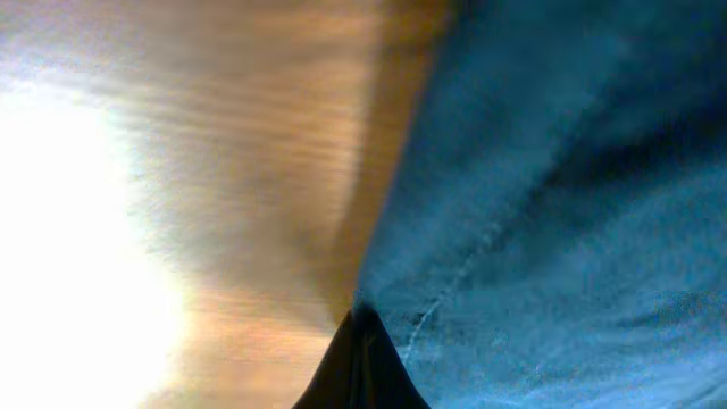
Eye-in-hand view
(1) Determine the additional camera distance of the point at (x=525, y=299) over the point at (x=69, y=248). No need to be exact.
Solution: 4 centimetres
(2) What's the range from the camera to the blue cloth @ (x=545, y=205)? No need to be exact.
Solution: 9 centimetres
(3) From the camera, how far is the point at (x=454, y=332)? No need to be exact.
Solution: 11 centimetres
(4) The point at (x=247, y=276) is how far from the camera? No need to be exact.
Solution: 8 centimetres
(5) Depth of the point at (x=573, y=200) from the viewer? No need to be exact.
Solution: 9 centimetres
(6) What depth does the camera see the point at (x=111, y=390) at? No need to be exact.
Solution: 10 centimetres
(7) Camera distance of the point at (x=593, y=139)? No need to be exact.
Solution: 8 centimetres
